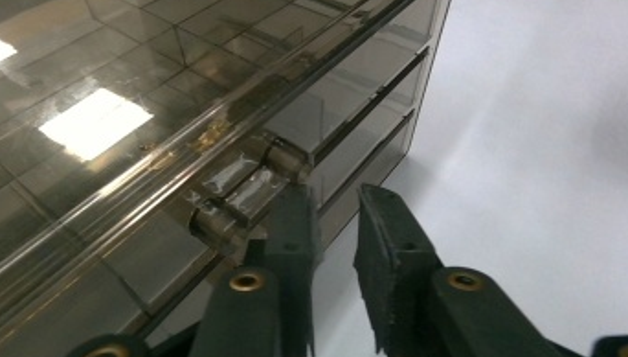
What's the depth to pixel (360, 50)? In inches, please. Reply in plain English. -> It's about 4.9 inches away.
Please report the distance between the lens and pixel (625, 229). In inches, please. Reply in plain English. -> It's roughly 7.9 inches from the lens.
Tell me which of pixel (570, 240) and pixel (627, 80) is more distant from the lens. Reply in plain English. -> Pixel (627, 80) is further away.
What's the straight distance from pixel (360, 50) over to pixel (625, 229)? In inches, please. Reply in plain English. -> Roughly 6.7 inches in a straight line.
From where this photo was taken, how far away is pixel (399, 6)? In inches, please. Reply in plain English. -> I'd say 5.1 inches.
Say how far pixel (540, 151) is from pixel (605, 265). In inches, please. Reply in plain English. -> About 2.8 inches, straight-line.
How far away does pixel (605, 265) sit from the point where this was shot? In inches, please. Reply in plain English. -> Depth: 7.4 inches.
